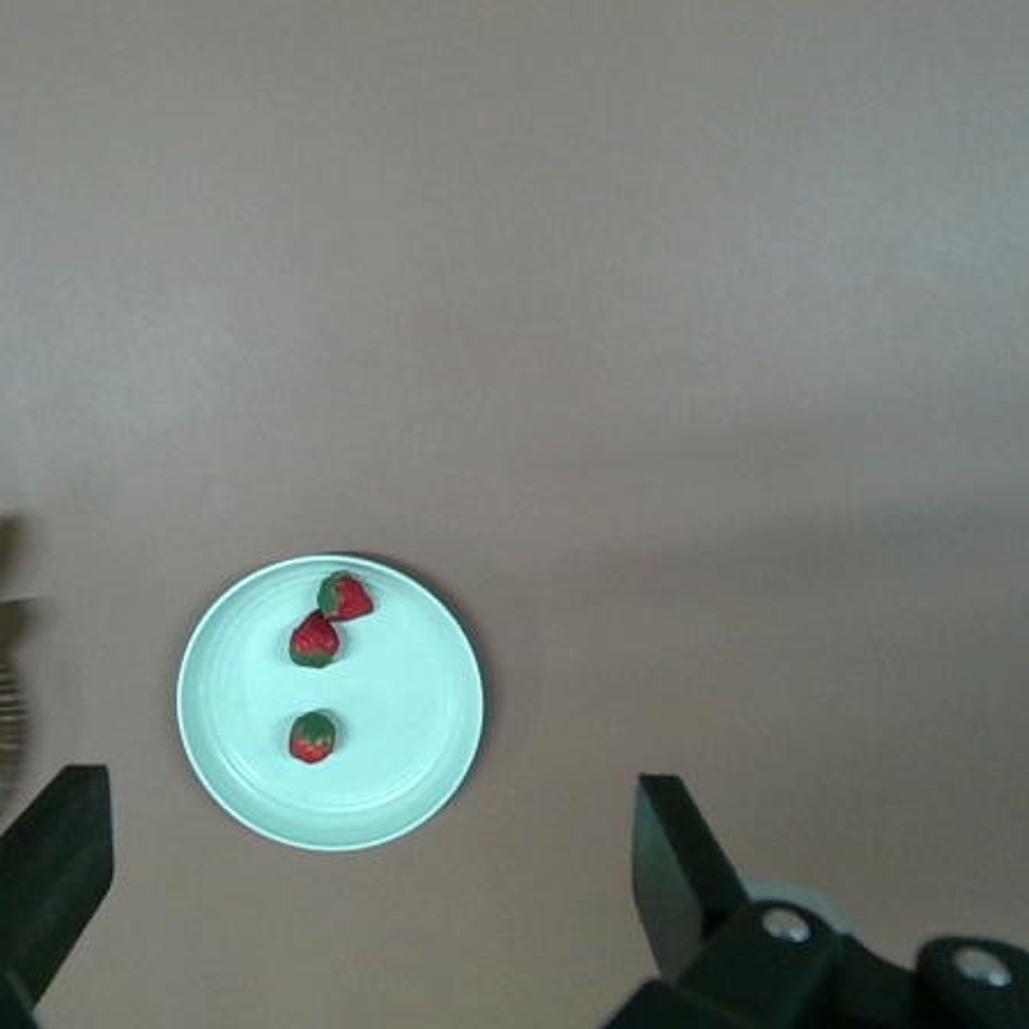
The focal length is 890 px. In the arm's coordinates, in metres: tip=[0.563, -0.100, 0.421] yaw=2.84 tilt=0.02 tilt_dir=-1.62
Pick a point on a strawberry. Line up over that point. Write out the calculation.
Strawberry: at (343, 598)
Spot straight below the gripper: (419, 541)
Gap right in the picture ≈ -0.048 m
Gap up in the picture ≈ -0.033 m
Picture right, in the arm's axes = (cos(yaw), sin(yaw)) = (cos(2.84), sin(2.84)) = (-0.955, 0.297)
Picture up, in the arm's axes = (-sin(yaw), cos(yaw)) = (-0.297, -0.955)
Move = gap right × picture right + gap up × picture up = -0.048 × (-0.955, 0.297) + (-0.033) × (-0.297, -0.955) = (0.056, 0.017) m
Target = tip + move = (0.563, -0.100) + (0.056, 0.017) = (0.619, -0.083) m
Length of the move = √(0.056² + 0.017²) = 0.059 m
Lined up before moving (within 0.02 m)? 0.059 ≥ 0.02, so no
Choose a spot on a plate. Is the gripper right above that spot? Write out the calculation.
Plate: at (400, 690)
Spot straight below the gripper: (419, 541)
Gap right in the picture ≈ -0.014 m
Gap up in the picture ≈ -0.099 m
Picture right, in the arm's axes = (cos(yaw), sin(yaw)) = (cos(2.84), sin(2.84)) = (-0.955, 0.297)
Picture up, in the arm's axes = (-sin(yaw), cos(yaw)) = (-0.297, -0.955)
Move = gap right × picture right + gap up × picture up = -0.014 × (-0.955, 0.297) + (-0.099) × (-0.297, -0.955) = (0.043, 0.090) m
Target = tip + move = (0.563, -0.100) + (0.043, 0.090) = (0.606, -0.010) m
Length of the move = √(0.043² + 0.090²) = 0.100 m
Lined up (within 0.02 m)? 0.100 ≥ 0.02, so no
